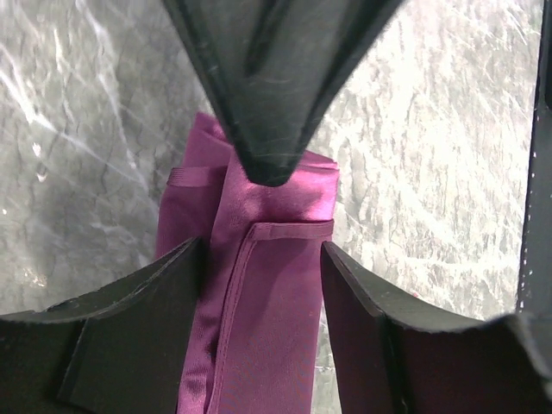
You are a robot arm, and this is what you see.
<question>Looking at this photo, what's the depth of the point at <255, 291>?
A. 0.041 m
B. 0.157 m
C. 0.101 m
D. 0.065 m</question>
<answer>B</answer>
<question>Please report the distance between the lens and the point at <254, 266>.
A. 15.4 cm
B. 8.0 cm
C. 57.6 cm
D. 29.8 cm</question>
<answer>A</answer>
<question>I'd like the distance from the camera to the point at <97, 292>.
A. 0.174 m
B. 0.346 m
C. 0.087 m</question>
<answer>C</answer>
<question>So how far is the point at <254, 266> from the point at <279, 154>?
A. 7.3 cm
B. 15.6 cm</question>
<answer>A</answer>
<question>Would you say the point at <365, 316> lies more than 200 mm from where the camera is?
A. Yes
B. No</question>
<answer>B</answer>
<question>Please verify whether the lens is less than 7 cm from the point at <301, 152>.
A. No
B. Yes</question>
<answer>A</answer>
